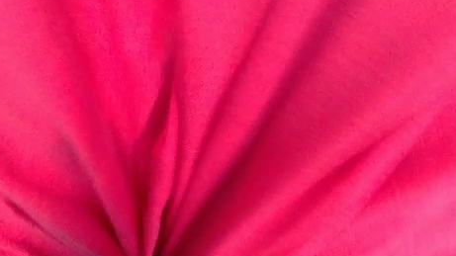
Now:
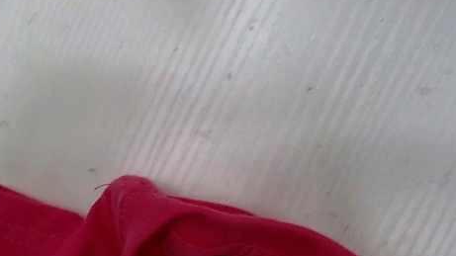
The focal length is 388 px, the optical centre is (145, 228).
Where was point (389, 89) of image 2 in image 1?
out of view
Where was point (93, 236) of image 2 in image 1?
moved
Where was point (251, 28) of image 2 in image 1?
out of view
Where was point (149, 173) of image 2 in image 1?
out of view
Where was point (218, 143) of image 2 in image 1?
out of view
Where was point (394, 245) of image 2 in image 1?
out of view
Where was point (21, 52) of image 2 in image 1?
out of view
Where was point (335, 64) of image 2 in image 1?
out of view
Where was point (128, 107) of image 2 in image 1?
out of view
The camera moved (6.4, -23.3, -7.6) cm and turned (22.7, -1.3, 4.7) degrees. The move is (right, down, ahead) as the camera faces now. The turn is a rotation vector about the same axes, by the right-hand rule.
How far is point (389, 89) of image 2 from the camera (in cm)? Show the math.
Match in image 1: out of view, so can't triangulate
Estimated depth ≈ 13.2 cm
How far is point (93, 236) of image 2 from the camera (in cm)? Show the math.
Match in image 1: it moved, so can't triangulate
Estimated depth ≈ 14.5 cm
